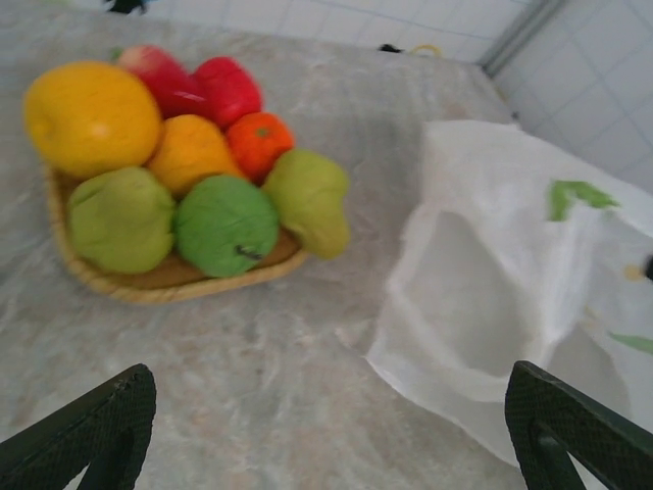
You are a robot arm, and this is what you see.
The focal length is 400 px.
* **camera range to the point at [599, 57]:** 0.63 m
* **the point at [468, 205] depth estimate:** 0.24 m
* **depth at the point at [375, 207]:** 0.44 m
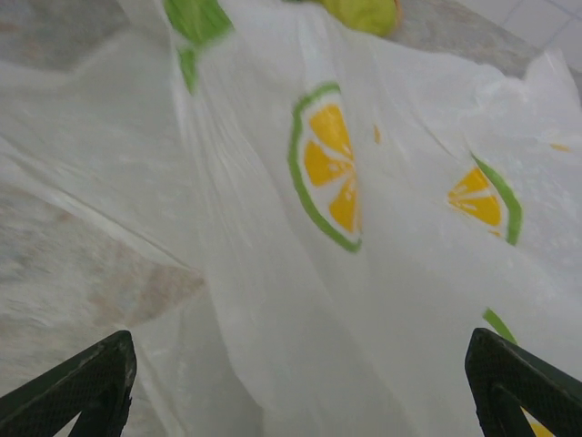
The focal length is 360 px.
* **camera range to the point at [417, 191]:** 0.27 m
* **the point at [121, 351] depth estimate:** 0.09 m
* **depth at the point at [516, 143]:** 0.32 m
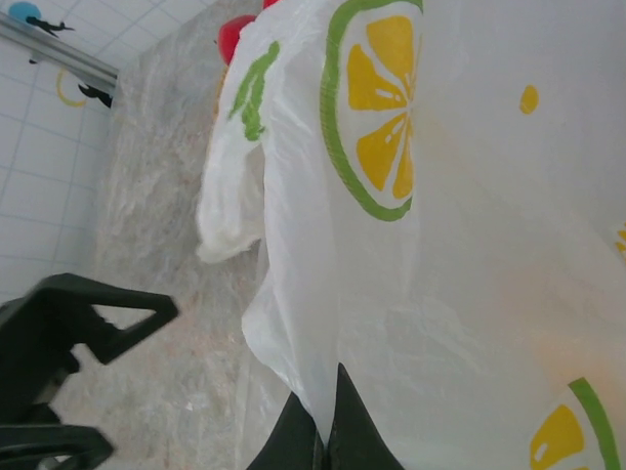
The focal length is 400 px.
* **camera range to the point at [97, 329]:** 0.25 m
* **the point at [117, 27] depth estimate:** 0.69 m
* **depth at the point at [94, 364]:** 0.61 m
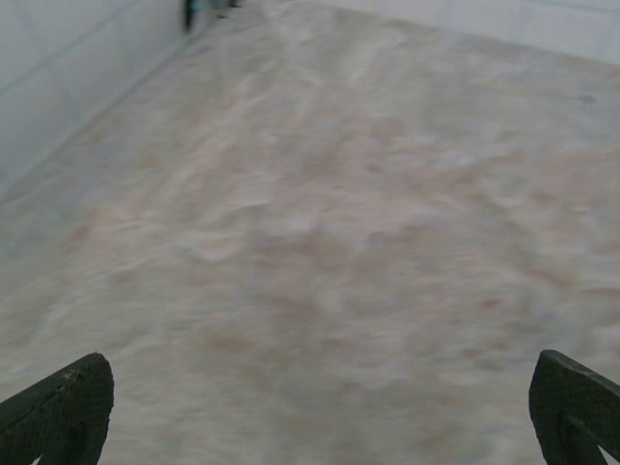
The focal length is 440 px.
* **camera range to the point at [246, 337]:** 0.23 m
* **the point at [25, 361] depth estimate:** 0.22 m
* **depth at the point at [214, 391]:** 0.21 m
